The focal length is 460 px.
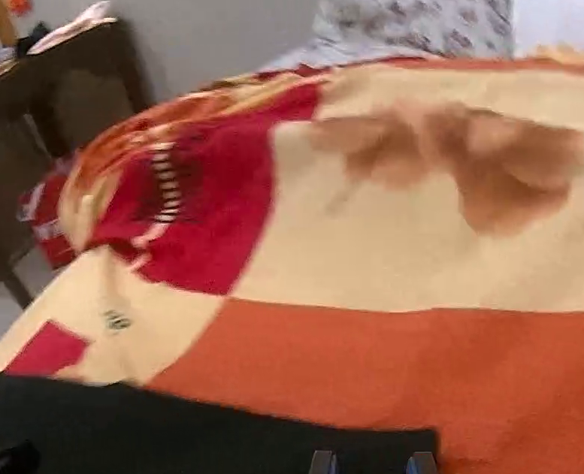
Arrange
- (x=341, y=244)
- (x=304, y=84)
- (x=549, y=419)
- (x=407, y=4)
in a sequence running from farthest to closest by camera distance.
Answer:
1. (x=407, y=4)
2. (x=304, y=84)
3. (x=341, y=244)
4. (x=549, y=419)

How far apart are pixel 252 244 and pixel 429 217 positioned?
0.127 m

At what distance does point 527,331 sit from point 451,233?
2.93 inches

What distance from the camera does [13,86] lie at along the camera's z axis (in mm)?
1313

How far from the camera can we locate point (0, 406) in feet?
0.807

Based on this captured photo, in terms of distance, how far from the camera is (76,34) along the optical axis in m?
1.458

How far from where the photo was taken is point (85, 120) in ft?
6.422

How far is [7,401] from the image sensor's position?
0.807 feet

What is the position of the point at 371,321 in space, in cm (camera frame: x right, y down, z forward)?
(4.1, 4.4, 23.5)

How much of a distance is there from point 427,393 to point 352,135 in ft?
0.592

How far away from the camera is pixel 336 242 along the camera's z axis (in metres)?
0.283

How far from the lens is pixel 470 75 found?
39.2 centimetres

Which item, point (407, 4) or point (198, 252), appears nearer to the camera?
point (198, 252)

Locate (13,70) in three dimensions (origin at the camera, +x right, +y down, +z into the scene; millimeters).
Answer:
(-937, -612, 1292)

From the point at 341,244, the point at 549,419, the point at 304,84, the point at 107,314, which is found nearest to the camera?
the point at 549,419

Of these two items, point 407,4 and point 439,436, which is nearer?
point 439,436

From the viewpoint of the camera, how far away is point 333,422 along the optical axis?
0.195 m

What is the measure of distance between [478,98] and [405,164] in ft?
0.469

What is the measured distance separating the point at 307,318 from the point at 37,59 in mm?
1578

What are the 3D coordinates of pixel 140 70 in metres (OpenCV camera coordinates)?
(-0.610, -0.687, 1.718)

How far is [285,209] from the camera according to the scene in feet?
1.069

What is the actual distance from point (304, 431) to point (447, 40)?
0.800 meters

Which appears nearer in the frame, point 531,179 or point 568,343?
point 568,343
